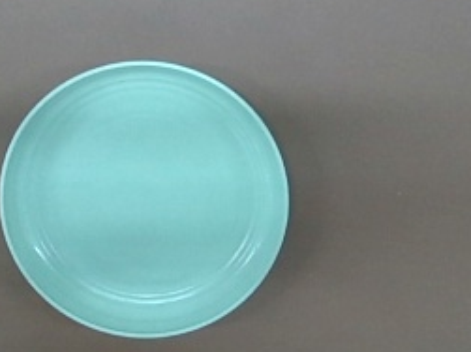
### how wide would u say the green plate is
Just about 7.7 in.

